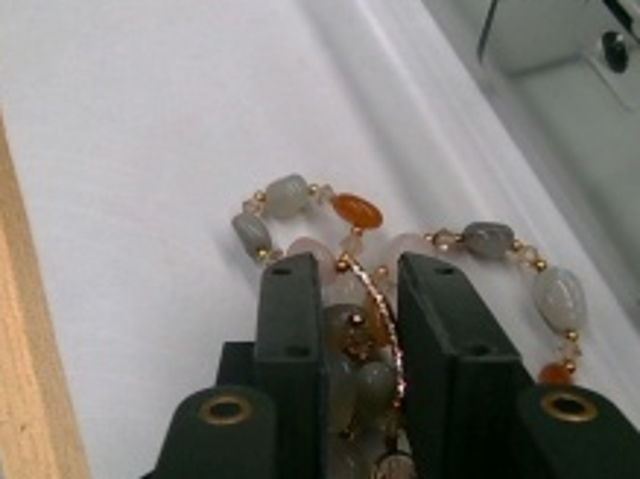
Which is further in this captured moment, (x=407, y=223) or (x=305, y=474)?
(x=407, y=223)

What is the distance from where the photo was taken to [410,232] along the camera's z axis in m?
0.125

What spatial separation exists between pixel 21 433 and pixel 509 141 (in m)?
0.112

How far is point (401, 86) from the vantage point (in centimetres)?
14.2

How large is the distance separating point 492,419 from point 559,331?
0.051 meters

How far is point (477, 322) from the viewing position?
77mm

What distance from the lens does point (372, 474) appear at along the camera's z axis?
8.4 centimetres

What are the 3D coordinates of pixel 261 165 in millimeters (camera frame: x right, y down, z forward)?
(-12, -15, 132)

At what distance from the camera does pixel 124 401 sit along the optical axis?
108mm

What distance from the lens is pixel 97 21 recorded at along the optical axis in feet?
0.493

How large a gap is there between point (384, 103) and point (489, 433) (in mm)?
87

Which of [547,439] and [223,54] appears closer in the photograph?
[547,439]

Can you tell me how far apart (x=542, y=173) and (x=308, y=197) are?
0.156 ft

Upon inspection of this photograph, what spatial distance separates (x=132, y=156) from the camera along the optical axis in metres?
0.132

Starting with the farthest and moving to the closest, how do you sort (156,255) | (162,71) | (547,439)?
1. (162,71)
2. (156,255)
3. (547,439)

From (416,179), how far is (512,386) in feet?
0.221

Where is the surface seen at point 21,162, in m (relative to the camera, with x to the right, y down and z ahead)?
(-0.062, -0.016, 0.131)

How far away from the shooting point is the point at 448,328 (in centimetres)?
7.6

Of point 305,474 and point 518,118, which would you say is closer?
point 305,474

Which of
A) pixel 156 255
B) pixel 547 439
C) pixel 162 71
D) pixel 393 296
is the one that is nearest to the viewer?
pixel 547 439

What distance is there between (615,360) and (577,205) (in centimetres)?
3.1

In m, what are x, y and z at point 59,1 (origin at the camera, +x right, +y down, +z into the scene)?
(-0.063, -0.058, 0.154)

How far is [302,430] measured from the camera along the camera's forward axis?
70 mm
